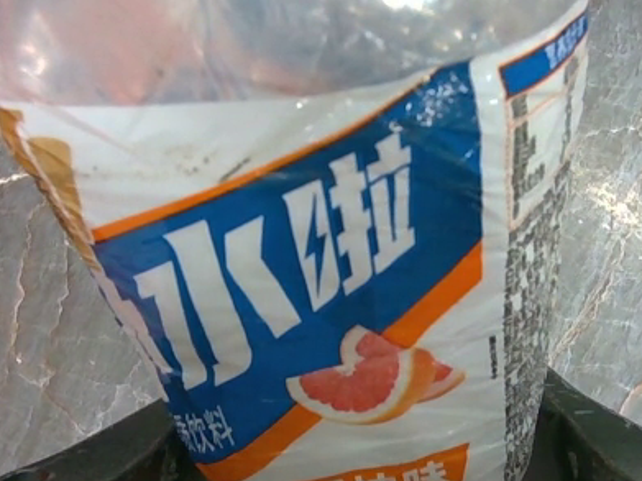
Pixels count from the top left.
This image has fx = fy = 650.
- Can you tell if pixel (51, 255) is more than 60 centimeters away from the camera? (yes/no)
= No
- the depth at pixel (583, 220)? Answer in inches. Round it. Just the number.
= 11
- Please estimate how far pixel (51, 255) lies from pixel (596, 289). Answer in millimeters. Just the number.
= 261
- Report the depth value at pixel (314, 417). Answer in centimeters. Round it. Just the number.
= 7
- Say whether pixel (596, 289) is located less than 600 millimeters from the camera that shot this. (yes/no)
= Yes
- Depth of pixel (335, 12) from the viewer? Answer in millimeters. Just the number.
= 55
